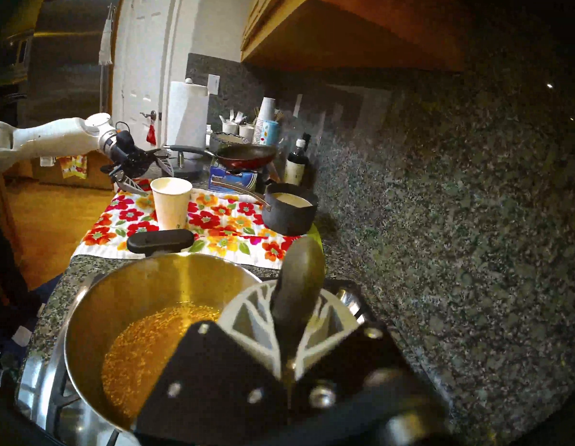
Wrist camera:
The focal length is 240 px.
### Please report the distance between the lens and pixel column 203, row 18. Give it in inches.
Around 45.2 inches

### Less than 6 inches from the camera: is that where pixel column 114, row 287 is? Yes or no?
No

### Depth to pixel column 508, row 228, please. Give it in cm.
Around 26.1 centimeters

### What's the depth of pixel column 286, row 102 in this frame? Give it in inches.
Around 50.8 inches

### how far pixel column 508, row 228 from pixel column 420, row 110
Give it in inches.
Around 10.8 inches

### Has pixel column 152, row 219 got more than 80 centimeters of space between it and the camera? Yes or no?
No

